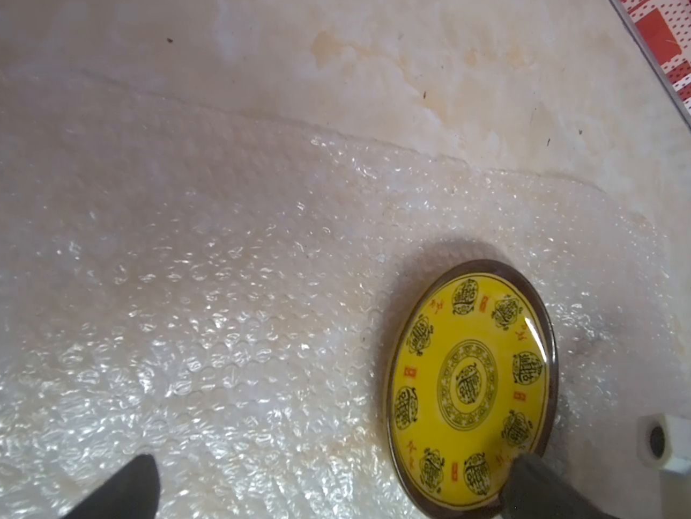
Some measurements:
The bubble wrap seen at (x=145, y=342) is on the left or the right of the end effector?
left
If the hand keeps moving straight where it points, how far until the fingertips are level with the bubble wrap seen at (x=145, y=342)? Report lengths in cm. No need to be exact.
6
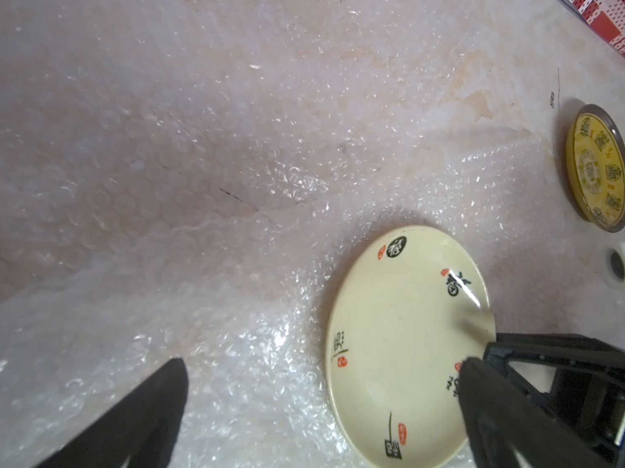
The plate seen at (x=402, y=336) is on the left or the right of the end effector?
right
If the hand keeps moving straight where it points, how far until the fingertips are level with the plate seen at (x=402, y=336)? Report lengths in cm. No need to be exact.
8
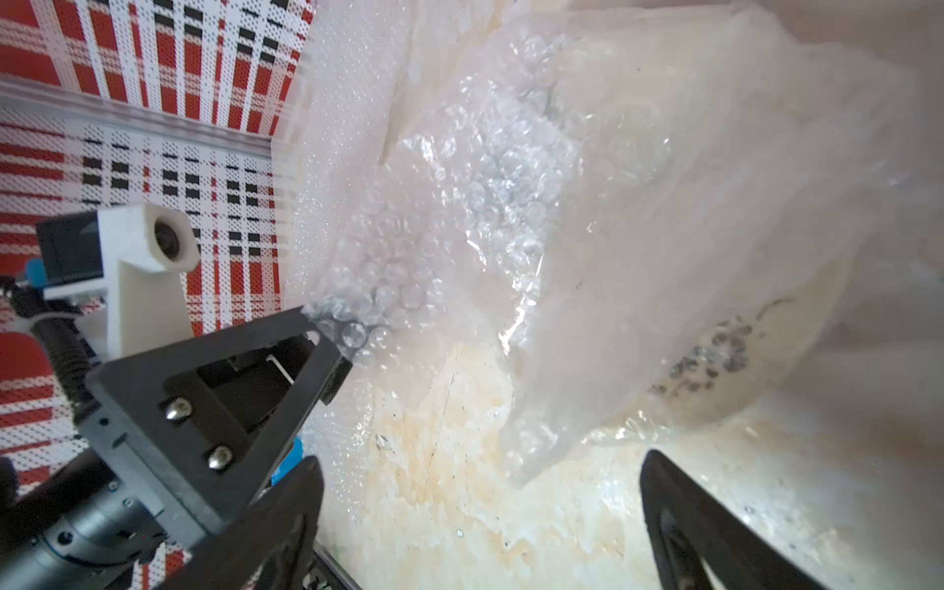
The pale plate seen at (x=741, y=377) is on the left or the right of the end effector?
right
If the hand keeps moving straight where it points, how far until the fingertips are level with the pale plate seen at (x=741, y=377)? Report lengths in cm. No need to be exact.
3
